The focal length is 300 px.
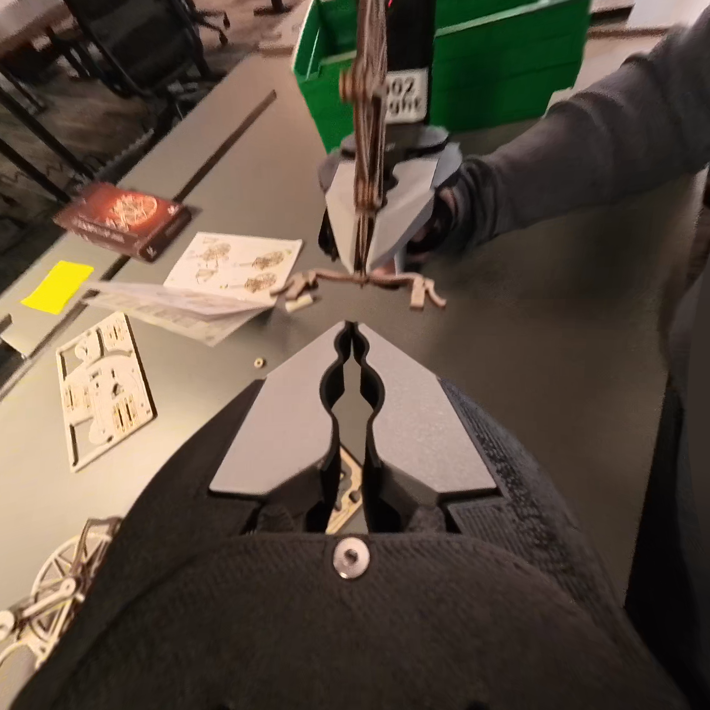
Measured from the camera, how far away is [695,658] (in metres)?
0.16

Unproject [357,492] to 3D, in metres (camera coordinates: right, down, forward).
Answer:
(0.002, 0.102, 0.221)

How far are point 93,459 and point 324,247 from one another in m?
0.29

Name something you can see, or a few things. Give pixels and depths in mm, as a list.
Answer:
- open instruction booklet (215, 277): 354 mm
- grey table (519, 345): 243 mm
- punched wooden sheet (103, 392): 314 mm
- green bin (479, 58): 298 mm
- brown box (123, 223): 412 mm
- yellow note (58, 286): 417 mm

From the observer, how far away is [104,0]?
51.17 inches

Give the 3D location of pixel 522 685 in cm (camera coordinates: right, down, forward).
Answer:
(2.1, 4.2, 3.8)

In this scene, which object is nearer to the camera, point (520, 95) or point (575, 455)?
point (575, 455)

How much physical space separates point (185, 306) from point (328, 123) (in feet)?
0.95

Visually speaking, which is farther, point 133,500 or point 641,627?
point 133,500

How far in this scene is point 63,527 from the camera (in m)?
0.26

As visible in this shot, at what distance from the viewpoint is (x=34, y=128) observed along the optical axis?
163.1 centimetres

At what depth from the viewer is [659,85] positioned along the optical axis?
22.8cm

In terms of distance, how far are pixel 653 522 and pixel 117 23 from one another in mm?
2371

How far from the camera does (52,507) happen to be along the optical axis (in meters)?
0.27

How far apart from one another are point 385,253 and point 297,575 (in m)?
0.12

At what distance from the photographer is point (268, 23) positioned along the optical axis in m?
2.56

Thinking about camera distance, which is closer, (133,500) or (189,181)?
(133,500)

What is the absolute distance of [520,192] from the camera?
9.79 inches
